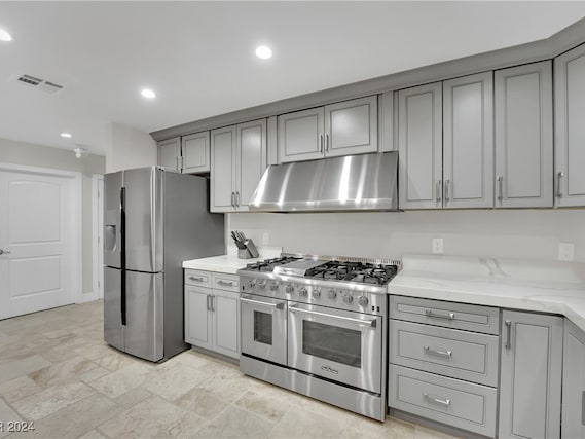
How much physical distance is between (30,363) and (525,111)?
15.5 ft

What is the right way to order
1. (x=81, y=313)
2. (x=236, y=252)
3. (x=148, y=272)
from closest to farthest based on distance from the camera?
(x=148, y=272)
(x=236, y=252)
(x=81, y=313)

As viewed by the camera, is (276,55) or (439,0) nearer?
(439,0)

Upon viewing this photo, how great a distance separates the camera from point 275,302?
2343mm

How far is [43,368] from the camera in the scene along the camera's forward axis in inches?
108

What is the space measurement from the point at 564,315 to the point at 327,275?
4.60 ft

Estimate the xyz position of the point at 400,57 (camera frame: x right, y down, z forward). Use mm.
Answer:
(748, -1123, 1894)

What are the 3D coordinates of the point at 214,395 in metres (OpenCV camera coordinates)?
(-0.62, 1.41, 2.27)

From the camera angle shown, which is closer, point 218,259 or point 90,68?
point 90,68

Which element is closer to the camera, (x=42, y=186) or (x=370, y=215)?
(x=370, y=215)

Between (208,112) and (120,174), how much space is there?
3.64 feet

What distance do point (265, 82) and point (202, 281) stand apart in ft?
6.45

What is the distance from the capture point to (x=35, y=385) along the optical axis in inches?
97.2

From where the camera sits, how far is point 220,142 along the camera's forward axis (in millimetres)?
3157

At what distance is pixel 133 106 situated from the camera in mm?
2846

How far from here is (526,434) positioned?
5.01 ft

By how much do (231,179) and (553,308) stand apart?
2.80 metres

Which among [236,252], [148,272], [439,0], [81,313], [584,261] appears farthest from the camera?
[81,313]

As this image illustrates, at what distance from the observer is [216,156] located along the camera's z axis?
3.18m

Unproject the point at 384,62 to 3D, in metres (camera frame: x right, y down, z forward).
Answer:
(0.66, -1.13, 1.97)

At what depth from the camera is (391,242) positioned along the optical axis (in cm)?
253

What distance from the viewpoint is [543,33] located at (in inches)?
62.3

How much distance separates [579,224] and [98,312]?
573 cm
